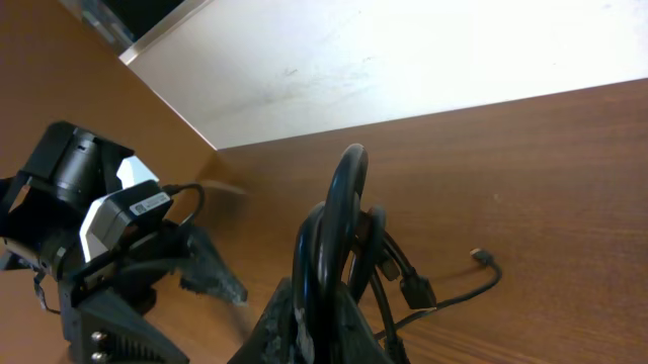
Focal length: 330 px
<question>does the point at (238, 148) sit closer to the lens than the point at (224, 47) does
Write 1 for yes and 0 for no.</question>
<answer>0</answer>
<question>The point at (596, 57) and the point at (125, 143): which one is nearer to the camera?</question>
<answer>The point at (596, 57).</answer>
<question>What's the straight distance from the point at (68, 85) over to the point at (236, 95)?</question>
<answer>About 41.9 cm.</answer>
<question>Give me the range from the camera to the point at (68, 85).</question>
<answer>About 81.7 cm.</answer>
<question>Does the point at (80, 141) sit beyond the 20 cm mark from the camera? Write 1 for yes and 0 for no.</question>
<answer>1</answer>
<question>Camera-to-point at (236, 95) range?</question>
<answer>About 83.9 cm.</answer>
